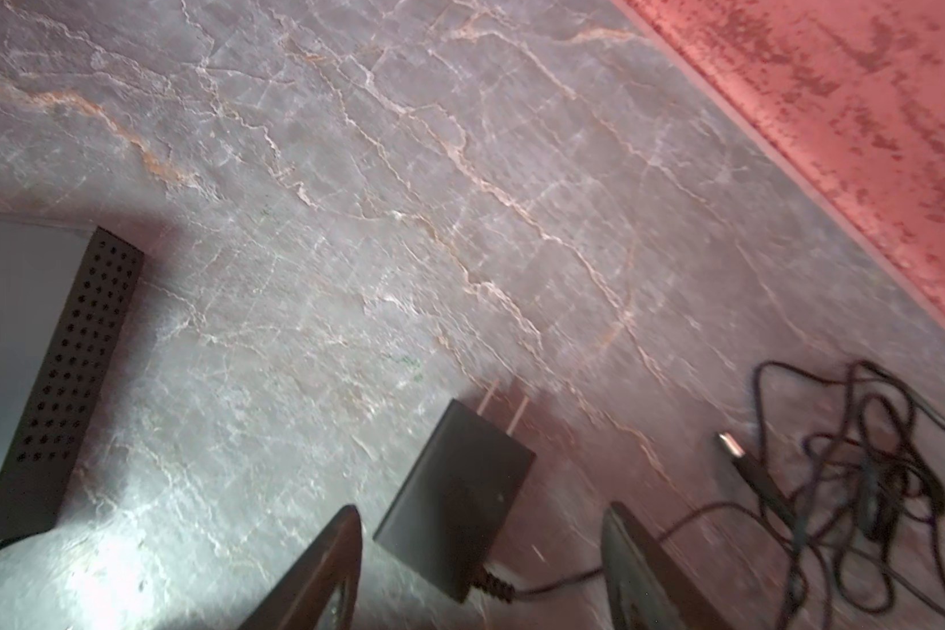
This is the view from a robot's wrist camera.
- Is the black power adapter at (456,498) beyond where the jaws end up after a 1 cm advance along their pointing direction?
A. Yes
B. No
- A.
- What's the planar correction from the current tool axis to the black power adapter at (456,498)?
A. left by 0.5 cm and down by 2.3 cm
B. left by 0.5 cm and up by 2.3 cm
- A.
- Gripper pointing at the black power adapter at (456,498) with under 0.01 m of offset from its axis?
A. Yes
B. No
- B.
